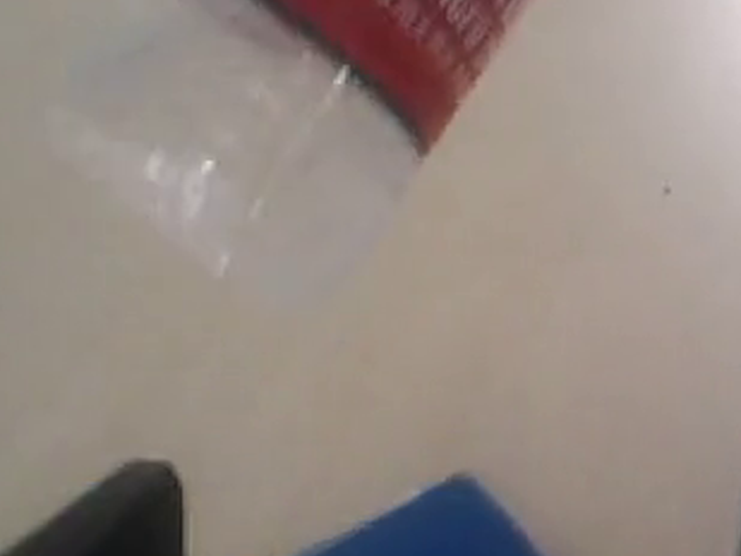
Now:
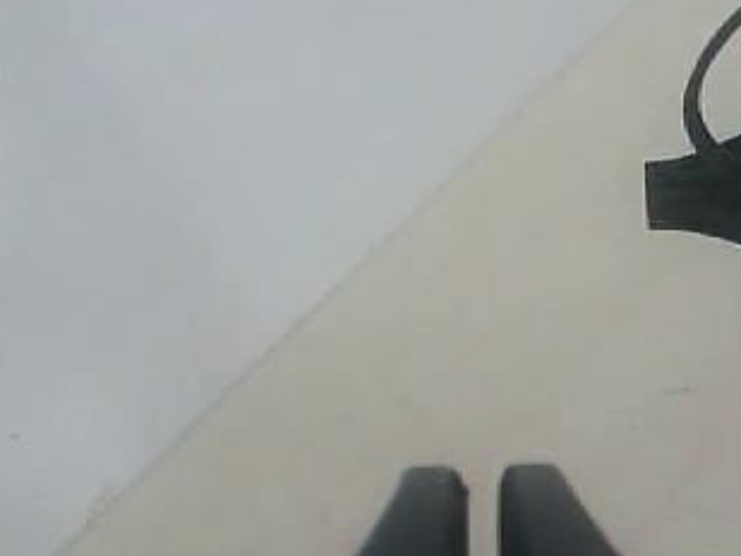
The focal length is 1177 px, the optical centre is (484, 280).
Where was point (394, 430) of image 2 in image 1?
out of view
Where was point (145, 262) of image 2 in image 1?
out of view
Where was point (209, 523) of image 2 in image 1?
out of view
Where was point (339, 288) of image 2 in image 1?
out of view
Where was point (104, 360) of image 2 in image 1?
out of view
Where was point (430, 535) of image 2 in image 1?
on the gripper
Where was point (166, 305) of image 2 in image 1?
out of view
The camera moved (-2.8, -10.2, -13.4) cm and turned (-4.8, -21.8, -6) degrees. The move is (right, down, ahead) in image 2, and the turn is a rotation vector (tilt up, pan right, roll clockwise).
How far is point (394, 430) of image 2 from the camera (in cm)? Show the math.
Match in image 1: out of view, so can't triangulate
Depth by eye ≈ 55.6 cm
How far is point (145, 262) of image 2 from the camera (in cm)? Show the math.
Match in image 1: out of view, so can't triangulate
Depth by eye ≈ 54.1 cm
